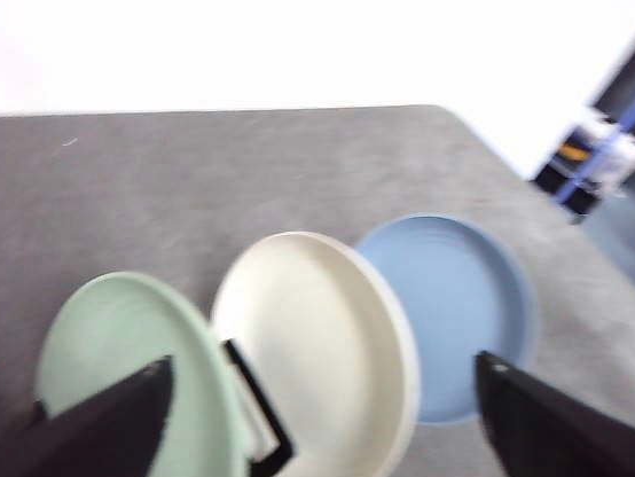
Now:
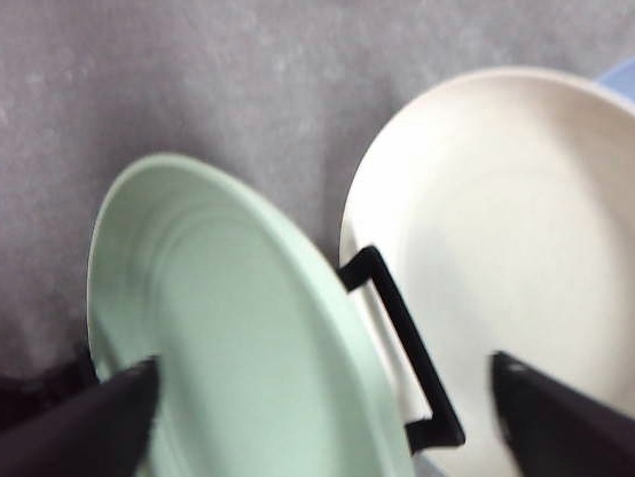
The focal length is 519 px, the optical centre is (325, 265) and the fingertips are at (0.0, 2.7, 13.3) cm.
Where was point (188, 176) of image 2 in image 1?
[127, 282]
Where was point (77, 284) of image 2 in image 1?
[21, 389]
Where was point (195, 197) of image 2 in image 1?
[130, 296]
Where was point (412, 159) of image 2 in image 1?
[249, 285]
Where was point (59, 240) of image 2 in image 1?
[8, 359]
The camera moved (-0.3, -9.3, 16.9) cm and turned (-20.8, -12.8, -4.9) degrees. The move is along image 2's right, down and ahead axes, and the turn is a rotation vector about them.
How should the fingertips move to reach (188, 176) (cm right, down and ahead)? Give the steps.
In image 1: (127, 282)
Lens distortion: small
With the camera's turn undone = (127, 282) rotated by (20.8, 12.8, 4.9) degrees = (252, 79)
Disparity in y = 79 - 176 = -97 px
Pixels from centre = 79 - 265 = -186 px
Depth = (focal length * move down - pixels from centre * move ahead) / disparity = (519 * (-9.3) - (-186) * 16.9) / (-97) = (-4826.7 - (-3143.4)) / (-97) = -1683.3 / (-97) = 17.4 cm
Right of the camera = (x - centre x) * depth / focal length = (188 - 325) * 17.4 / 519 = -4.6 cm
Down from the camera = (y - centre y) * depth / focal length = (176 - 265) * 17.4 / 519 = -3.0 cm
Offset = (right, down, depth) - fingertips = (-4.6, -3.0, 17.4) - (0.0, 2.7, 13.3) = (-4.6, -5.7, 4.1) cm
If I closed now, would that point be between the fingertips? no
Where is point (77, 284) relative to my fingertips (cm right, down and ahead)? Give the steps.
In image 1: (21, 389)
Lens distortion: small
With the camera's turn undone = (21, 389) rotated by (20.8, 12.8, 4.9) degrees = (163, 176)
Disparity in y = 176 - 284 = -108 px
Pixels from centre = 176 - 265 = -89 px
Depth = (focal length * move down - pixels from centre * move ahead) / disparity = (519 * (-9.3) - (-89) * 16.9) / (-108) = (-4826.7 - (-1504.1)) / (-108) = -3322.6 / (-108) = 30.8 cm
Right of the camera = (x - centre x) * depth / focal length = (77 - 325) * 30.8 / 519 = -14.7 cm
Down from the camera = (y - centre y) * depth / focal length = (284 - 265) * 30.8 / 519 = 1.1 cm
Offset = (right, down, depth) - fingertips = (-14.7, 1.1, 30.8) - (0.0, 2.7, 13.3) = (-14.7, -1.6, 17.5) cm
If I closed now, would that point be between the fingertips? no
